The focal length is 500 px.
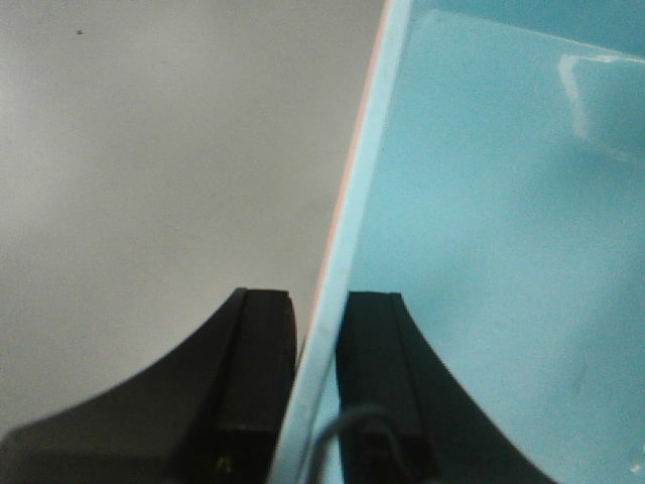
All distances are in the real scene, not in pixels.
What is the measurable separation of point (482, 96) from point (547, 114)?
0.089 feet

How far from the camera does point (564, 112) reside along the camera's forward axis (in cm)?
20.7

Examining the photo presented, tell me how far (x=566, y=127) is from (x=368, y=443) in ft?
0.581

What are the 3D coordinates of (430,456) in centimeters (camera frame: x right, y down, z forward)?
(1.6, 3.1, 6.7)

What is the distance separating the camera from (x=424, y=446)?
0.069 m

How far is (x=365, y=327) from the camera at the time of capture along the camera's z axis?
9.9 cm

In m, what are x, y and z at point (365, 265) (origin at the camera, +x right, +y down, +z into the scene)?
(0.025, 0.021, 0.223)

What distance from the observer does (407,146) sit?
0.732ft

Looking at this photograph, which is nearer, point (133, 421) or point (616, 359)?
point (133, 421)

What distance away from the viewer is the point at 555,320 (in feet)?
0.656

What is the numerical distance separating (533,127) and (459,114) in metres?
0.031

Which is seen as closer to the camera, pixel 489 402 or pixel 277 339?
pixel 277 339

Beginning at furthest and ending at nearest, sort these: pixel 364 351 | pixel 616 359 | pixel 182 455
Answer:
pixel 616 359 → pixel 364 351 → pixel 182 455

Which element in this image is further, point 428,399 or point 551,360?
point 551,360

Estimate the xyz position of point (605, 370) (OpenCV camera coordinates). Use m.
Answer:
(0.114, 0.058, 0.195)

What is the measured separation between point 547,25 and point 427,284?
4.58 inches

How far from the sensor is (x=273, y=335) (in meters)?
0.097

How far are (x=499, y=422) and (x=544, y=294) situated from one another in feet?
0.176

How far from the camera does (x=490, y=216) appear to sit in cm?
21.3

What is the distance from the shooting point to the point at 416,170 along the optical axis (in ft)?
0.728

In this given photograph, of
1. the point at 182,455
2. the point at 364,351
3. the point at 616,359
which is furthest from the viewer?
the point at 616,359

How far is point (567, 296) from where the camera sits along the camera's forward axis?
0.656ft

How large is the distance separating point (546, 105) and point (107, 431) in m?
0.204
